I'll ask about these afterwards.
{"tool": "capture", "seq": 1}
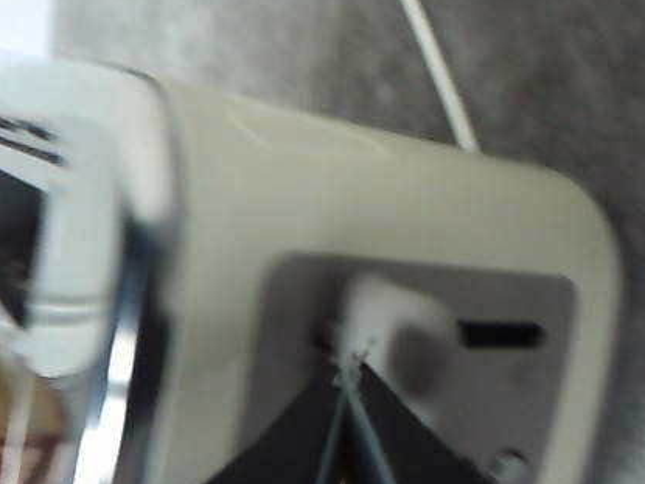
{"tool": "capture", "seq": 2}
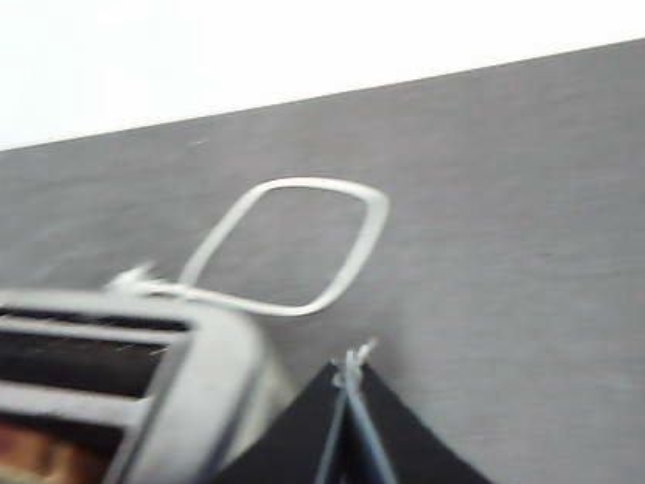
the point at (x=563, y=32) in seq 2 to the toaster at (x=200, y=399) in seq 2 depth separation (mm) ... 348
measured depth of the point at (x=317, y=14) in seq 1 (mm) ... 426
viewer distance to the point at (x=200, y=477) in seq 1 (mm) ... 142
